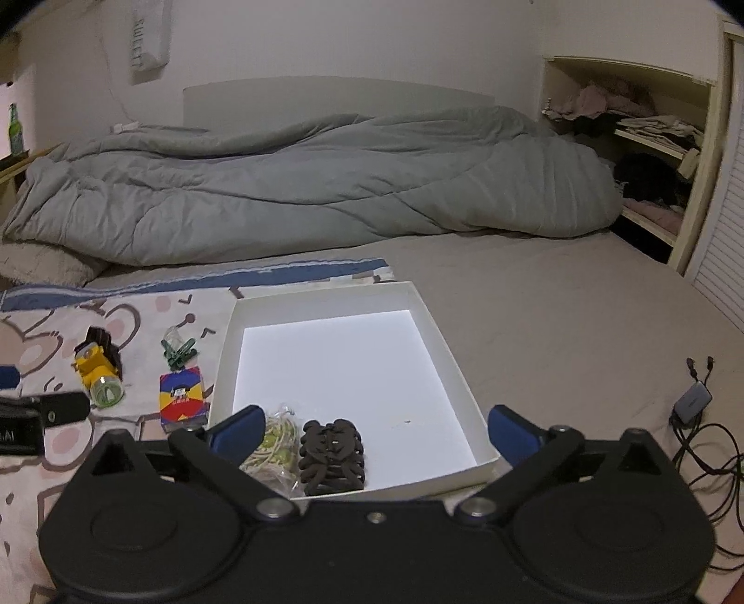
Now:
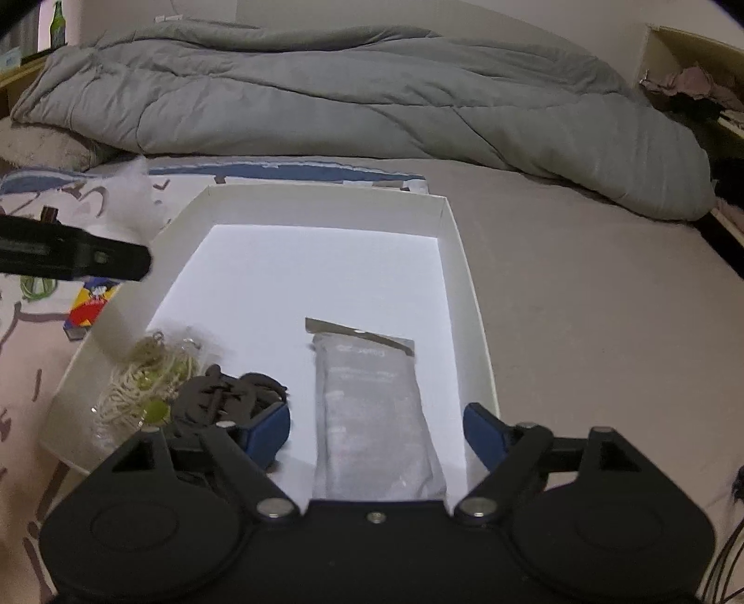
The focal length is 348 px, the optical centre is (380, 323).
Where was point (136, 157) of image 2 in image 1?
[134, 269]
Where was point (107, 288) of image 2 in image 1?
[186, 390]
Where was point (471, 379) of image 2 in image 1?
[456, 394]
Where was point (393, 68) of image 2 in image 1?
[339, 166]
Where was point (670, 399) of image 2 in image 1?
[597, 375]
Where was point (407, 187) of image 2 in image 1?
[377, 275]
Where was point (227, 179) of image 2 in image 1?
[241, 290]
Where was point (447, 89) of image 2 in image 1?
[386, 179]
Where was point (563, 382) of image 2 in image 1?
[514, 384]
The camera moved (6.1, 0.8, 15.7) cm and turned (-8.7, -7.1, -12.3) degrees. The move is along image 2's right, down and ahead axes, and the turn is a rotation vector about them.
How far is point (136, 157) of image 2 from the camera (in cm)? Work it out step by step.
Same point in image 1: (134, 269)
Lens distortion: too large to triangulate
Depth ≈ 52.2 cm
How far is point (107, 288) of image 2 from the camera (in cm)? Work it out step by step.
Same point in image 1: (186, 390)
Lens distortion: too large to triangulate
Depth ≈ 25.4 cm
